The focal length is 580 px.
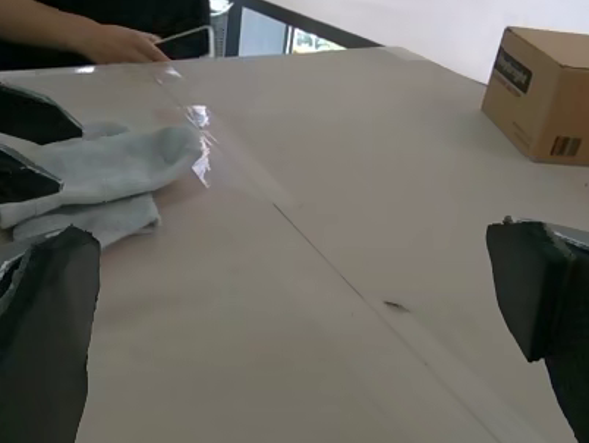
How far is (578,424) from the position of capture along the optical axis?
0.086m

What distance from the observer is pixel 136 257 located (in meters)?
0.333

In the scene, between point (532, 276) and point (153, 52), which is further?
point (153, 52)

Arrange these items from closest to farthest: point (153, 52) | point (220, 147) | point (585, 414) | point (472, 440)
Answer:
point (585, 414) < point (472, 440) < point (220, 147) < point (153, 52)

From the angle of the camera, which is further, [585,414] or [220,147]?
[220,147]

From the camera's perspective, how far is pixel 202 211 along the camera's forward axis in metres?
0.384

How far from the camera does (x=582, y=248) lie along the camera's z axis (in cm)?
8.3

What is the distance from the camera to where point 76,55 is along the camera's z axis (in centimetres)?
79.1

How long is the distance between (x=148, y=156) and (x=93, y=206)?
81 millimetres

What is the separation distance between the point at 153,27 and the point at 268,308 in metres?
0.674

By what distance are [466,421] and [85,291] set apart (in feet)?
0.712

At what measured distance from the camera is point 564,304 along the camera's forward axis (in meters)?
0.087

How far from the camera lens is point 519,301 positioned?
9.4 centimetres

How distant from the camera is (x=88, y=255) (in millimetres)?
95

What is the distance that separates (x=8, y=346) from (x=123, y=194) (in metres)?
0.324

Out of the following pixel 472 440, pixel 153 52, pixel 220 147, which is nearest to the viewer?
pixel 472 440

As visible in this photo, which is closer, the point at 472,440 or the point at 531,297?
the point at 531,297

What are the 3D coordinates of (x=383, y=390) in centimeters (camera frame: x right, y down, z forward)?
(4.0, 7.8, 27.4)

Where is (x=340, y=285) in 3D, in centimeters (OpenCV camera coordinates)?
(2.6, 3.6, 33.8)

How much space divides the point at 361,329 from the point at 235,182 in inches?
6.44

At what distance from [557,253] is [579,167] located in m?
0.498

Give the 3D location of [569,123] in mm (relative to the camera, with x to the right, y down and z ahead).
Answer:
(245, -88, 525)

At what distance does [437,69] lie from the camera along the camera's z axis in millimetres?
768
